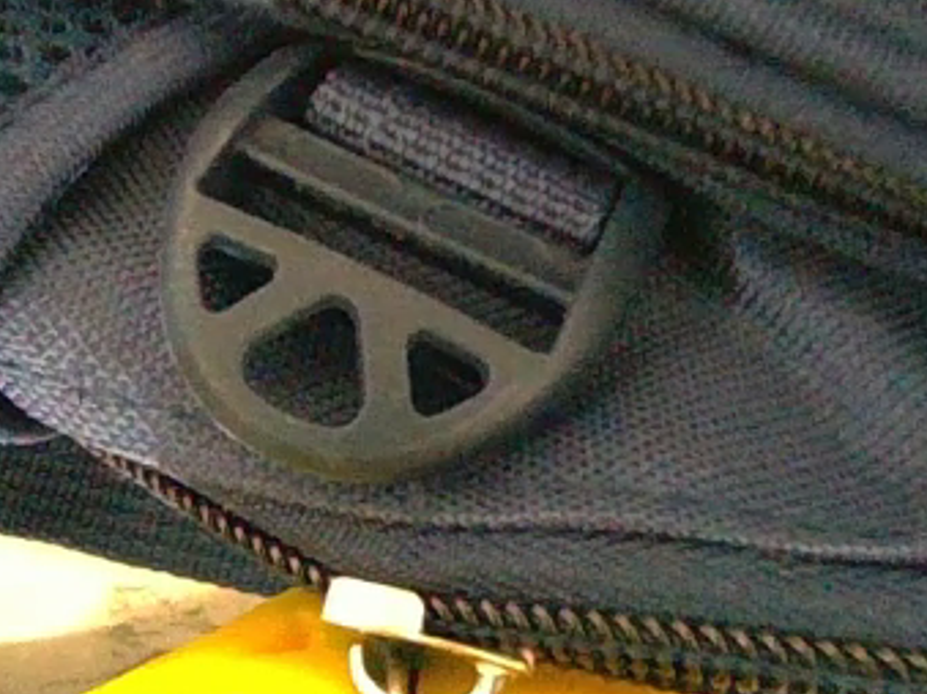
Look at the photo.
left or right: which way does the buckle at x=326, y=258 go to reach the bag at x=540, y=102?
right
Ignoring horizontal offset, is the buckle down or up from the bag at x=540, y=102 in the frame?
down
Compared with 40 mm, is the buckle narrower? (yes/no)
yes
